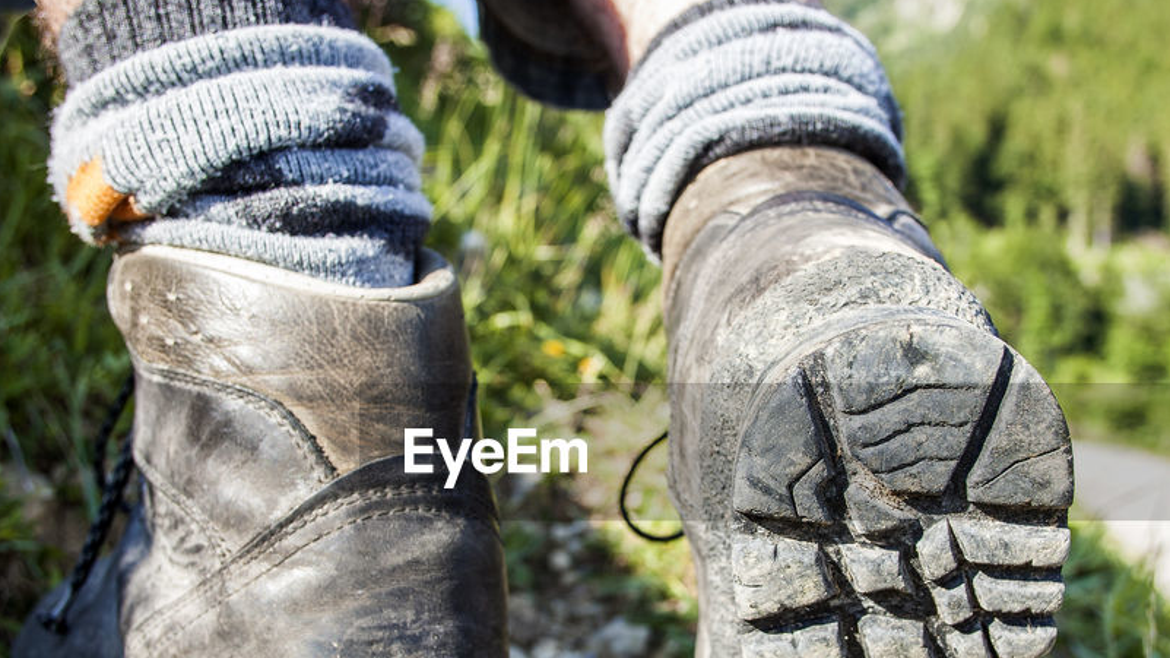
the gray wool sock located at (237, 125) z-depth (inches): 13.7
